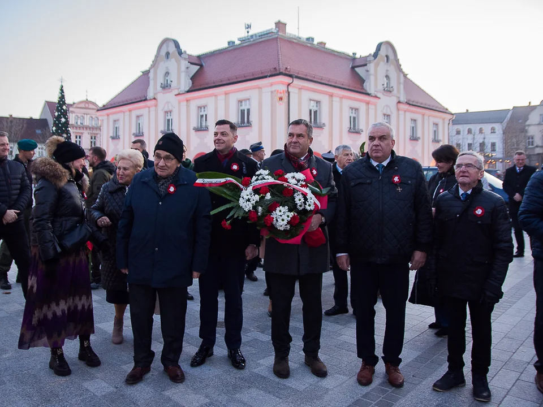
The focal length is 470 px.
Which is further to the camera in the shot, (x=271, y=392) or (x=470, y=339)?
(x=470, y=339)

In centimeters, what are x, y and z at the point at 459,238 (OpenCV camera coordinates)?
(161, 30, 404)

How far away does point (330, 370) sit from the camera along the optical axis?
14.5 feet

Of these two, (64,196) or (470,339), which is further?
(470,339)

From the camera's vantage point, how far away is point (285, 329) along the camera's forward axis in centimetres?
442

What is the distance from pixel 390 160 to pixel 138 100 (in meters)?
33.1

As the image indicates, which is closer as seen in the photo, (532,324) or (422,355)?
(422,355)

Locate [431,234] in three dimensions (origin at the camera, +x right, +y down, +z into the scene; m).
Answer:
(1.43, 0.28, 4.22)

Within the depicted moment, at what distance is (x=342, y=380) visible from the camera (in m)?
4.18

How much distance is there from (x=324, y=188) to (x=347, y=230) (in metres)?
0.45

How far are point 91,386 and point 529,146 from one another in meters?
79.3

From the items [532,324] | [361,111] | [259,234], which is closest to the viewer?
[259,234]

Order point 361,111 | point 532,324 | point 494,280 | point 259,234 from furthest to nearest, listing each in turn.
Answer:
point 361,111
point 532,324
point 259,234
point 494,280

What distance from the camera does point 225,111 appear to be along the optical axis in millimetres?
28993

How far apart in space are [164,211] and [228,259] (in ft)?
2.84

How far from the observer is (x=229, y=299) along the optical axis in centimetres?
466

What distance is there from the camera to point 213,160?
480 cm

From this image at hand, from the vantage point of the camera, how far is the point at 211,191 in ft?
15.2

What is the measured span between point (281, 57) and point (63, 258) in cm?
2484

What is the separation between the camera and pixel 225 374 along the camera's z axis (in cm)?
427

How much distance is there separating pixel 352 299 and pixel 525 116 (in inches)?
3168

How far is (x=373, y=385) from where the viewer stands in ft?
13.4

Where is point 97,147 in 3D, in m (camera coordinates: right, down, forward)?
(-2.92, -0.94, 7.78)
